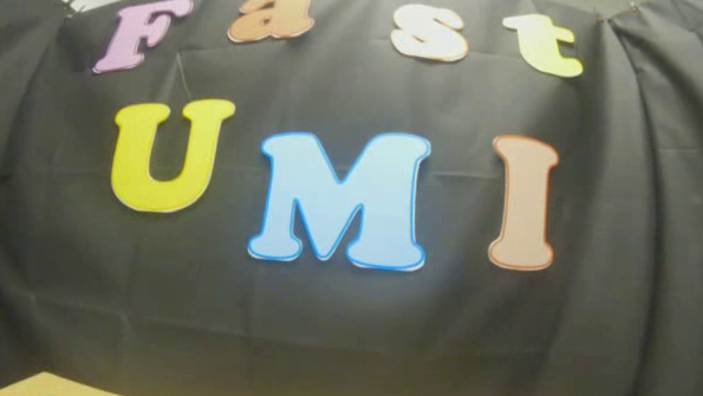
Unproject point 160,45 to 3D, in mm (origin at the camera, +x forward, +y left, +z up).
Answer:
(880, 501, 512)

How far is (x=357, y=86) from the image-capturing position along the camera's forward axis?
0.818m

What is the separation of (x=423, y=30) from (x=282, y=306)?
816 millimetres

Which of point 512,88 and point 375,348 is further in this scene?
point 512,88

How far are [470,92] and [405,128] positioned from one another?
19.0cm

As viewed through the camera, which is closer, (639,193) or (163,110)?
(639,193)

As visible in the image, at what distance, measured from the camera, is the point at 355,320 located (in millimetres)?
668

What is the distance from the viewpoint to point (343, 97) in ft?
2.662

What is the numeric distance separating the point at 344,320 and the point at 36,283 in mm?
795

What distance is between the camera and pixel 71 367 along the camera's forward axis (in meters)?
0.655

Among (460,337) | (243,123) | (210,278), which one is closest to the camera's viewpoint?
(460,337)

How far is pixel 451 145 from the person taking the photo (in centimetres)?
75.6

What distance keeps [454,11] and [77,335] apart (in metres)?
1.331

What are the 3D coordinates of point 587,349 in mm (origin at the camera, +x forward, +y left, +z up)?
(612, -495, -315)

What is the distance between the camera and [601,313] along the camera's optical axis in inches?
24.66

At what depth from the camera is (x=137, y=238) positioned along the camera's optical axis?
74.3 cm

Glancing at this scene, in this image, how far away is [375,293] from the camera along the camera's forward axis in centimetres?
67.6

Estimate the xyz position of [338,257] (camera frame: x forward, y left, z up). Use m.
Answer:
(0.707, 0.024, -0.126)

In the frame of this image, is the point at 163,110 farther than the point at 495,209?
Yes

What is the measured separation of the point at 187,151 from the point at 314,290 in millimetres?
450

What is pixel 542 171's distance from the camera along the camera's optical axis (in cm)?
72.4

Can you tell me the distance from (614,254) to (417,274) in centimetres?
44.0

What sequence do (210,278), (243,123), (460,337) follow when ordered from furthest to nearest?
(243,123) > (210,278) > (460,337)
